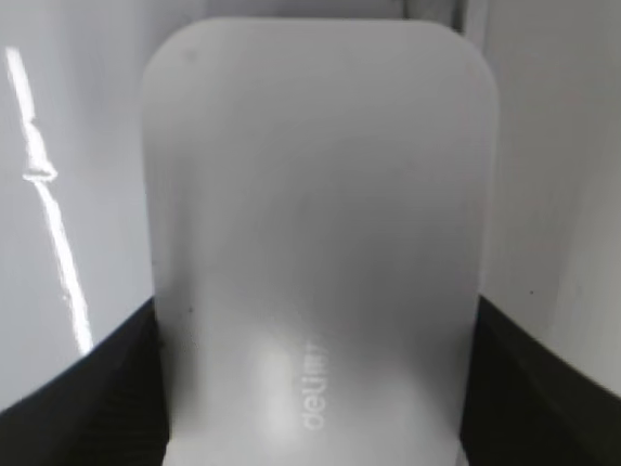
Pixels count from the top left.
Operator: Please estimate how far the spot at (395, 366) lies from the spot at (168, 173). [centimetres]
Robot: 5.7
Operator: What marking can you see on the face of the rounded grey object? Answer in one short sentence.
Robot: It has the word 'deli' in pale letters, turned sideways.
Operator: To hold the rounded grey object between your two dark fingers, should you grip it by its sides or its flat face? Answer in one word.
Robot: Sides
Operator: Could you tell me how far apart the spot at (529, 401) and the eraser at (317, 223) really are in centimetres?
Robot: 4.4
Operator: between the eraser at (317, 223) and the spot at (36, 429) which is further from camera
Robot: eraser at (317, 223)
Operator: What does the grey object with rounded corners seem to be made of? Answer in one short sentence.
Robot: Its outer face seems to be made of plastic.
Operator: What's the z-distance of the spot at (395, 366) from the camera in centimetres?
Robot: 10.6
